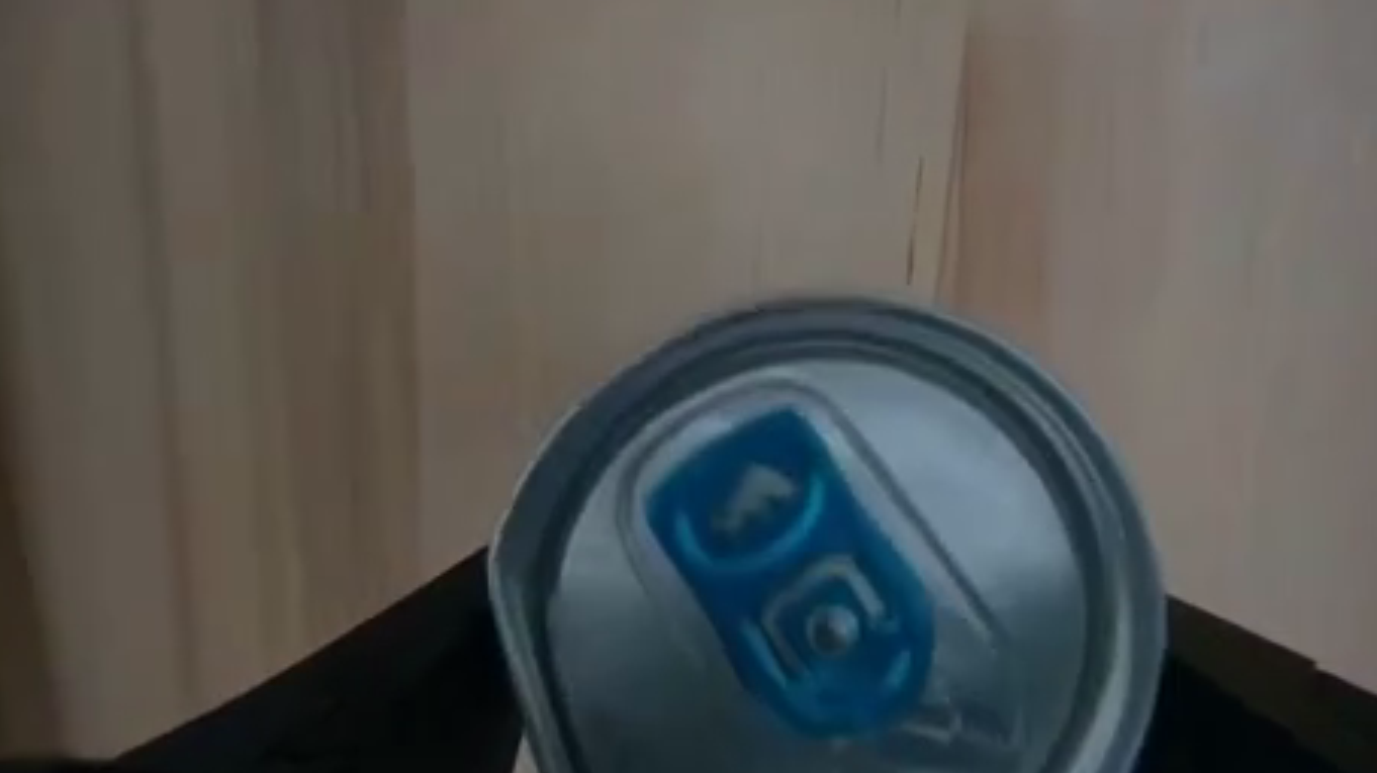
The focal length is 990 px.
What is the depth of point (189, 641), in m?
0.21
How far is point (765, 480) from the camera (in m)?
0.08
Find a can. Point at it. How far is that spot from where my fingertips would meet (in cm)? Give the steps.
Where the fingertips would meet: at (804, 599), depth: about 11.0 cm
Can: at (832, 601), depth: about 7.8 cm
Ahead = object depth - fingertip depth = 7.8 - 11.0 = -3.2 cm
Right of the fingertips: about -0.1 cm
Down from the fingertips: about -0.5 cm
Straight-line distance = sqrt(ahead^2 + right^2 + down^2) = sqrt((-3.2)^2 + (-0.1)^2 + (-0.5)^2) = 3.2 cm
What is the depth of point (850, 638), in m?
0.08
